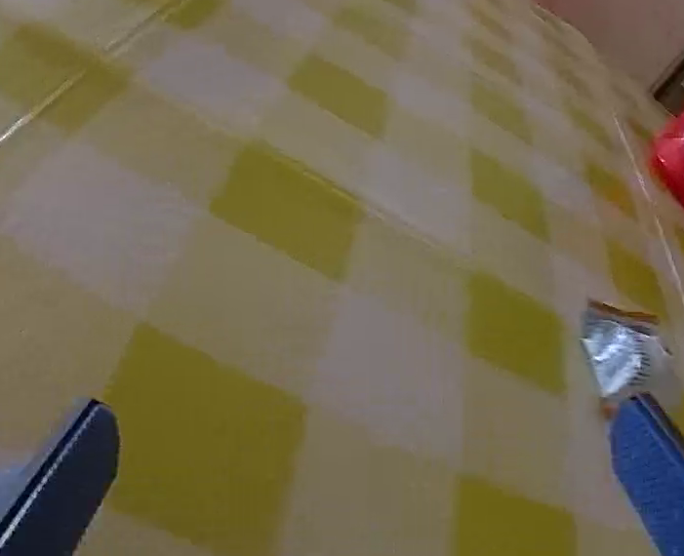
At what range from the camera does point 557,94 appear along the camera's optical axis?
0.54 metres

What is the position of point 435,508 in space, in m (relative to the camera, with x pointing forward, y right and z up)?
(0.181, 0.029, -0.074)

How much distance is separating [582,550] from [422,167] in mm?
204

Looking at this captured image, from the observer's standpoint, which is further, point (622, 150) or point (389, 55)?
point (622, 150)

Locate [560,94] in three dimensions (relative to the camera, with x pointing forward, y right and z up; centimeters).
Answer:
(54.3, 21.4, 17.8)

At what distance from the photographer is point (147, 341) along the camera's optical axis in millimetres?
168

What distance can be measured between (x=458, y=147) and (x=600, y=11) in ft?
3.32

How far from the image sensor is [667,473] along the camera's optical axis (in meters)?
0.09

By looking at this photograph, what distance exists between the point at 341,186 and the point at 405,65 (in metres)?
0.17

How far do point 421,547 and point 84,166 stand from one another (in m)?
0.17

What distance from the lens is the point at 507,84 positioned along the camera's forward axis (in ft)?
1.56

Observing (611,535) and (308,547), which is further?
(611,535)

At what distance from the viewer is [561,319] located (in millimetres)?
288

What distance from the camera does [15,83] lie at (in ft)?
0.65

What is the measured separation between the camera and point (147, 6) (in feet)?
0.91

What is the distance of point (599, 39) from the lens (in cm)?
112.1

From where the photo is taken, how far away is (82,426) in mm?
99

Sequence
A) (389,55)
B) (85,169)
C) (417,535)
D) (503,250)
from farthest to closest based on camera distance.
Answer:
(389,55), (503,250), (85,169), (417,535)

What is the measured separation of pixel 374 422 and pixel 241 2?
263 mm

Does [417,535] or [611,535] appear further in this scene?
[611,535]

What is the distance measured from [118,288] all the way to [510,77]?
42.4 cm

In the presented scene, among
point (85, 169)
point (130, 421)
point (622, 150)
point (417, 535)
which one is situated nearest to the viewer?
point (130, 421)

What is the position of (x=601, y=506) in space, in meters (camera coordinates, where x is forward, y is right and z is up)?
(0.217, 0.104, -0.095)
